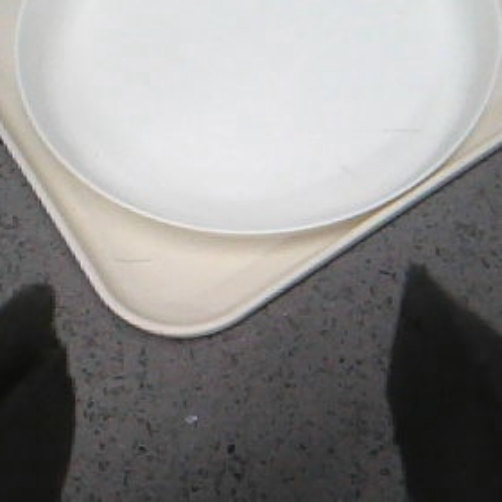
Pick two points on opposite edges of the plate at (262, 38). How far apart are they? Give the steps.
Real size ≈ 18.3 cm
Edge pixels: (17, 43), (501, 43)
Size in the image = 501 - 17 = 484 px
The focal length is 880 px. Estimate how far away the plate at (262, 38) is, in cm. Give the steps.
Distance = focal length * real size / size in the image = 880 * 18.3 / 484 = 33.3 cm
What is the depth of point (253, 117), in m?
0.33
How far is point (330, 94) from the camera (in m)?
0.34
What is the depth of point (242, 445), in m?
0.27
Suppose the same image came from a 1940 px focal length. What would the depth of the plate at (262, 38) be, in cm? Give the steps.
Distance = focal length * real size / size in the image = 1940 * 18.3 / 484 = 73.4 cm
